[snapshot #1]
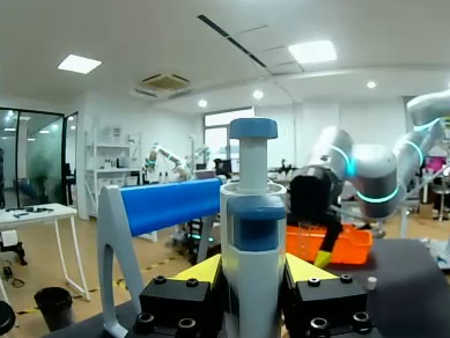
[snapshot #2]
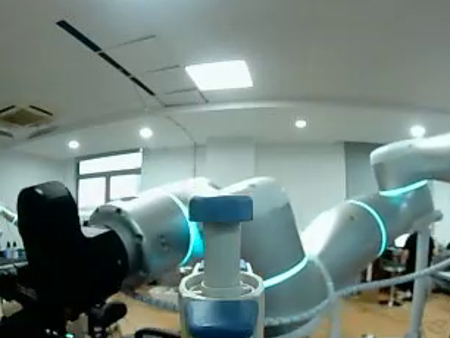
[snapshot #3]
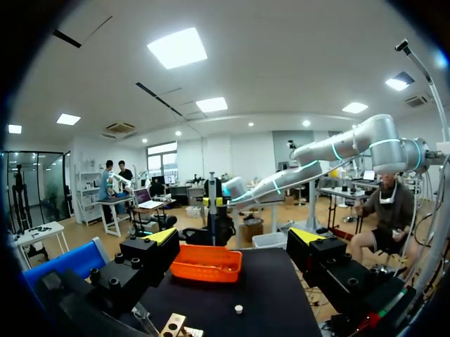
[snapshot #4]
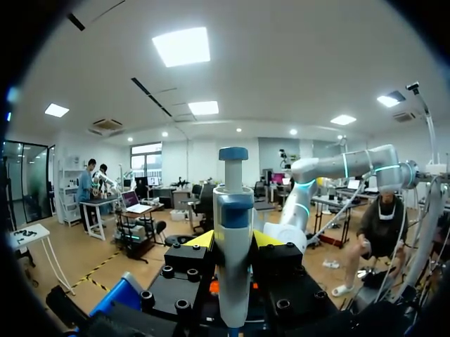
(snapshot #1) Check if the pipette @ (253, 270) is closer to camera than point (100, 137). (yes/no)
yes
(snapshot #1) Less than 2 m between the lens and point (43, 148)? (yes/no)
no
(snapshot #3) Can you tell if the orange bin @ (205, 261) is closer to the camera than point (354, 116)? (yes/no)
yes
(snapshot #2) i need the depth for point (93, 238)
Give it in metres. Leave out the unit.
0.24
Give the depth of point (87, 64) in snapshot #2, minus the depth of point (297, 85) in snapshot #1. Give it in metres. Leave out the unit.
-1.64
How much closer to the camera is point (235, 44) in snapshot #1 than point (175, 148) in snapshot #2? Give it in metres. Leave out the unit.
2.84
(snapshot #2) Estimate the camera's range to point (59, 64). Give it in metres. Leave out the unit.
2.57
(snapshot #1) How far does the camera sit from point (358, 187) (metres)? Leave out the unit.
0.47
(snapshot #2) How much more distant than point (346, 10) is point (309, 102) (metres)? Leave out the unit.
1.75
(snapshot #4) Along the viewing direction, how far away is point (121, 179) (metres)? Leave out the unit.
2.40
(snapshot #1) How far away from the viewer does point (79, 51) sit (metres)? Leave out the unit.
2.66
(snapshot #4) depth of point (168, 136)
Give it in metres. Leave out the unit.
4.63
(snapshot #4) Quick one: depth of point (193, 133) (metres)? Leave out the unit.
4.56
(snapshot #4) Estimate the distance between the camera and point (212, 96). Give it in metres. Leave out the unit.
2.51
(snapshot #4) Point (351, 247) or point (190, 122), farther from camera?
point (190, 122)
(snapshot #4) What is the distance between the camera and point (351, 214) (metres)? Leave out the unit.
3.06
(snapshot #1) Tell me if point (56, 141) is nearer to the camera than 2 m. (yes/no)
no
